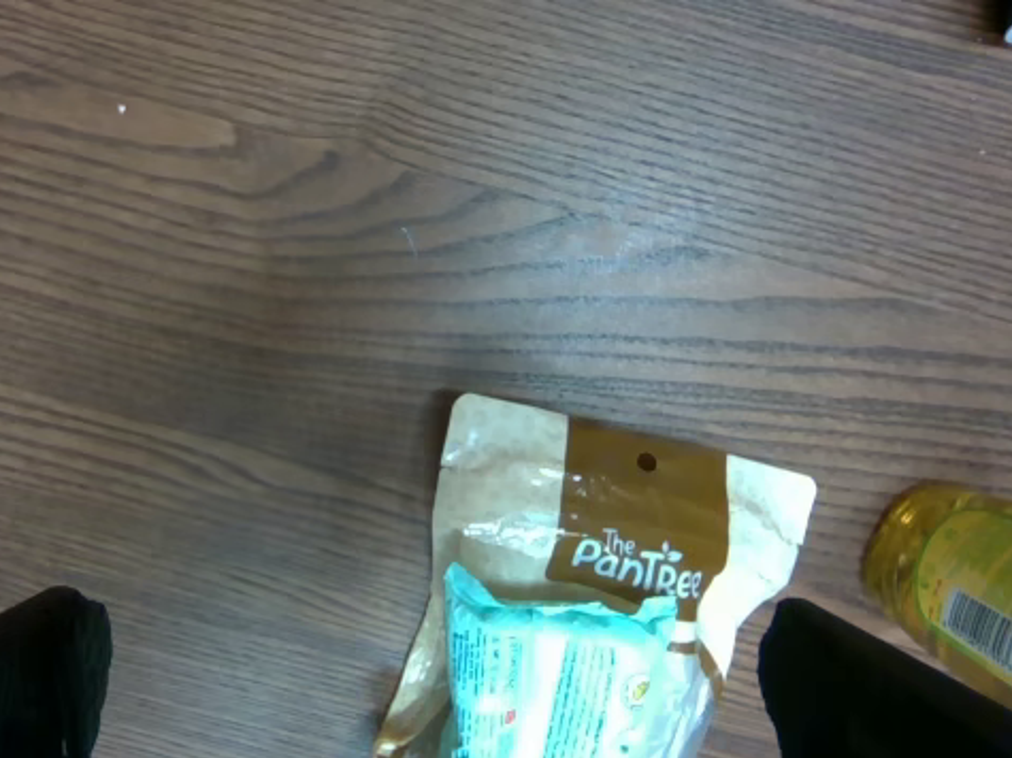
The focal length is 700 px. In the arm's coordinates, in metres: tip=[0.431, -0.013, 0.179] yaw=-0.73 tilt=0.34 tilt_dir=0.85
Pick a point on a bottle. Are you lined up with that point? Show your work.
Bottle: at (985, 573)
Where the gripper would land: (425, 414)
Offset right in the image ≈ 0.190 m
Offset up in the image ≈ -0.045 m
Image right, in the arm's axes = (cos(yaw), sin(yaw)) = (cos(-0.73), sin(-0.73)) = (0.745, -0.667)
Image up, in the arm's axes = (-sin(yaw), cos(yaw)) = (0.667, 0.745)
Move = offset right · image right + offset up · image up = 0.190 · (0.745, -0.667) + (-0.045) · (0.667, 0.745) = (0.112, -0.160) m
New position = tip + move = (0.431, -0.013) + (0.112, -0.160) = (0.543, -0.173) m
Distance to move = √(0.112² + (-0.160)²) = 0.195 m
Lined up (within 0.02 m)? 0.195 ≥ 0.02, so no
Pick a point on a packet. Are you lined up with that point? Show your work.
Packet: at (591, 512)
Where the gripper would land: (425, 414)
Offset right in the image ≈ 0.059 m
Offset up in the image ≈ -0.029 m
Image right, in the arm's axes = (cos(yaw), sin(yaw)) = (cos(-0.73), sin(-0.73)) = (0.745, -0.667)
Image up, in the arm's axes = (-sin(yaw), cos(yaw)) = (0.667, 0.745)
Move = offset right · image right + offset up · image up = 0.059 · (0.745, -0.667) + (-0.029) · (0.667, 0.745) = (0.025, -0.061) m
New position = tip + move = (0.431, -0.013) + (0.025, -0.061) = (0.456, -0.074) m
Distance to move = √(0.025² + (-0.061)²) = 0.066 m
Lined up (within 0.02 m)? 0.066 ≥ 0.02, so no
